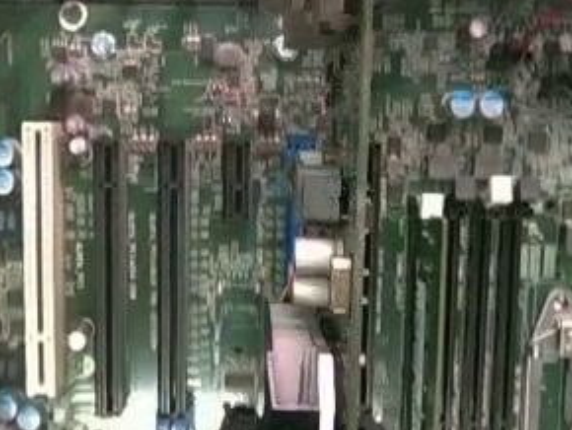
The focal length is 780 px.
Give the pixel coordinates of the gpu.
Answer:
[324, 208]

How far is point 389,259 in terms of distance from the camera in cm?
25.7

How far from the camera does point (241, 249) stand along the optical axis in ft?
0.834

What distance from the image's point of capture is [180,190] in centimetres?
24.7

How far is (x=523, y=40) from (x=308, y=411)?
0.151m

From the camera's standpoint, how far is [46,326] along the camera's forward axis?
24.0 centimetres

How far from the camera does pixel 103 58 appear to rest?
244 millimetres

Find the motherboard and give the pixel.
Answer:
(166, 227)

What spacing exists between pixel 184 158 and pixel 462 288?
100mm

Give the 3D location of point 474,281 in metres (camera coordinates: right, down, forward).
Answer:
(0.062, 0.022, 0.257)

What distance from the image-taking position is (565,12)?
0.250 meters

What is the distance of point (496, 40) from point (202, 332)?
13.5cm

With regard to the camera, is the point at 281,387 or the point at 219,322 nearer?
the point at 281,387

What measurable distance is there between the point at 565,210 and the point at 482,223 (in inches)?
1.17

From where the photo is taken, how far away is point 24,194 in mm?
235

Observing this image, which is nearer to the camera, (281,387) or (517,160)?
(281,387)

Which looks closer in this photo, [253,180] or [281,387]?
[281,387]

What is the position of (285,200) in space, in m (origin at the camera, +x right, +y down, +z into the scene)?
(0.000, -0.005, 0.252)

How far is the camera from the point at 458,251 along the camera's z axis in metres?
0.255
